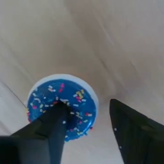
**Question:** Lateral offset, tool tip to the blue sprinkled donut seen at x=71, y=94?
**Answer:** About 1.4 centimeters left.

